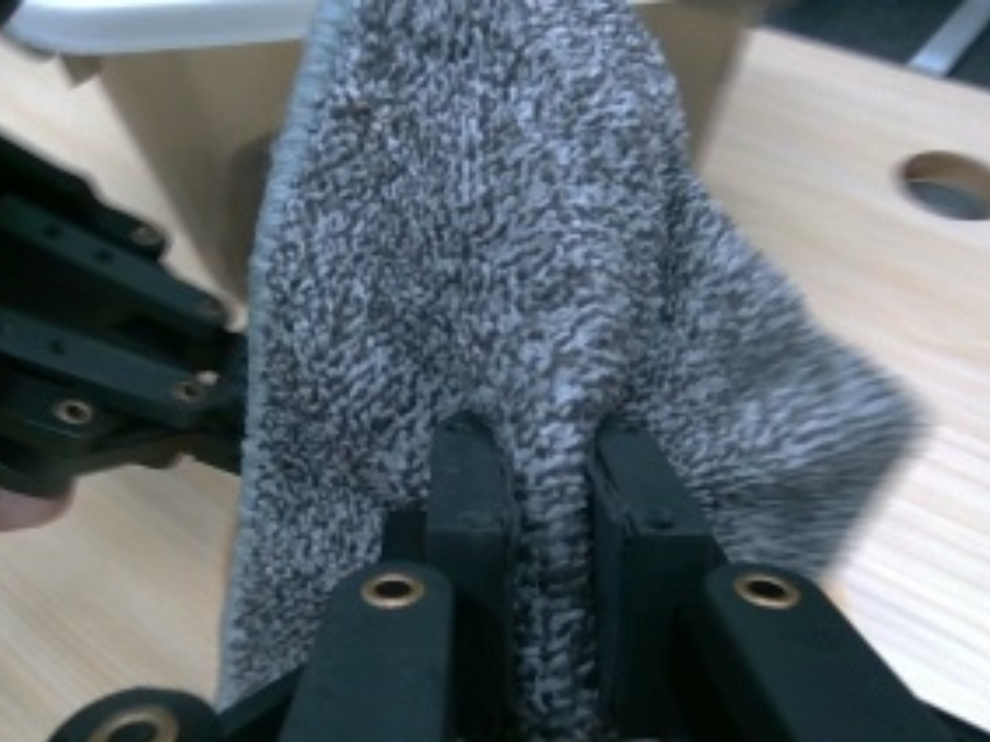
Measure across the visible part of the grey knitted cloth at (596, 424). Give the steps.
Actual size ≈ 10.2 cm
Opposite edges: (248, 395), (910, 451)
Size in pixels = sqrt((910 - 248)^2 + (451 - 395)^2) = 664 px
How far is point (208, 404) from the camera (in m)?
0.152
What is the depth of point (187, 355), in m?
0.173
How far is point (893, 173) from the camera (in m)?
0.348
